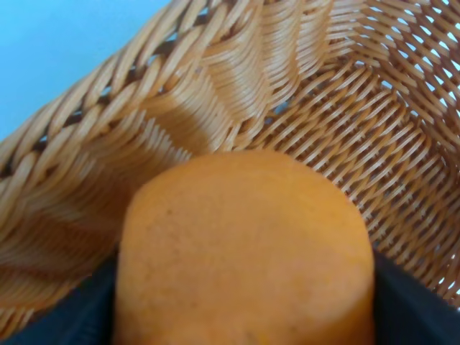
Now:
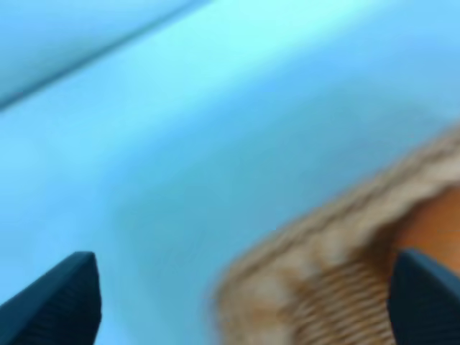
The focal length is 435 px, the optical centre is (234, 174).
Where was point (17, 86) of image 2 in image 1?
out of view
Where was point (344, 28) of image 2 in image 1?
out of view
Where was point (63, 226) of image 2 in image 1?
out of view
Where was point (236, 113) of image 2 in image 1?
out of view
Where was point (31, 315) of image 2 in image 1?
on the gripper
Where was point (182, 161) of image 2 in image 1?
out of view
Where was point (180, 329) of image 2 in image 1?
out of view
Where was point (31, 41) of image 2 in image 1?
out of view
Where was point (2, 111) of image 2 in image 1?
out of view
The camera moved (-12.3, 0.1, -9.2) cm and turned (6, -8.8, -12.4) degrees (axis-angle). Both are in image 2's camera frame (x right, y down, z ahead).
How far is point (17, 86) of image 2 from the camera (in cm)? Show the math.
Same point in image 1: out of view, so can't triangulate
Depth by eye ~ 30.5 cm
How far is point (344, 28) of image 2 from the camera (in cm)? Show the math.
Same point in image 1: out of view, so can't triangulate
Depth by eye ~ 31.5 cm
